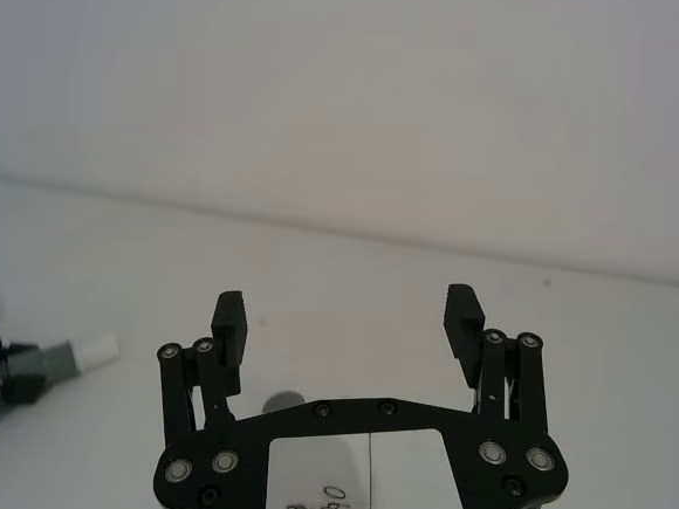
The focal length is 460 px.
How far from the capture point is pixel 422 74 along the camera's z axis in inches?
15.52

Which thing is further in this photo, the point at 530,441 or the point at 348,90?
the point at 348,90

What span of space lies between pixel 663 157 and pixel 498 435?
397 mm

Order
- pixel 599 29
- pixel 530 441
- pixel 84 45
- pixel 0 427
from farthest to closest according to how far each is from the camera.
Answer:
pixel 84 45 → pixel 599 29 → pixel 0 427 → pixel 530 441

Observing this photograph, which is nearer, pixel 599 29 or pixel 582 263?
pixel 599 29

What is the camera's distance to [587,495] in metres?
0.27

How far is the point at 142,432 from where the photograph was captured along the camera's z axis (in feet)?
0.94

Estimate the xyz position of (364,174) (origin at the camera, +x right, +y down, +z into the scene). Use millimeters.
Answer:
(25, -78, 454)

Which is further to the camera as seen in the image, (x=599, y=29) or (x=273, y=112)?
(x=273, y=112)

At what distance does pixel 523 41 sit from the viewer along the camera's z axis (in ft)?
1.21

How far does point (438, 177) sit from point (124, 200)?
0.35m

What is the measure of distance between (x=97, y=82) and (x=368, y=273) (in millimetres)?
328

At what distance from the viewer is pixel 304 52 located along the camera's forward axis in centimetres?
40.0

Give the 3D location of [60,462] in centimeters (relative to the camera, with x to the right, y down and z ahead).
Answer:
(-16.5, 12.4, 26.6)

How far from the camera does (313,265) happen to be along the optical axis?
0.45 metres

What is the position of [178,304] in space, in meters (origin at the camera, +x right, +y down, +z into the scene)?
(-0.137, 0.043, 0.387)

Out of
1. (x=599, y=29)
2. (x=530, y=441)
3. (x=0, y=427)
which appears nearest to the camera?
(x=530, y=441)

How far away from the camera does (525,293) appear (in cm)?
43.1

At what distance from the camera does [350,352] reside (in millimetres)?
355

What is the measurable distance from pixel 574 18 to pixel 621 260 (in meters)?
0.23

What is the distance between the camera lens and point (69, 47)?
0.43 meters

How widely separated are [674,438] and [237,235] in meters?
0.40

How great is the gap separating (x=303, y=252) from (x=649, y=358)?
311 millimetres
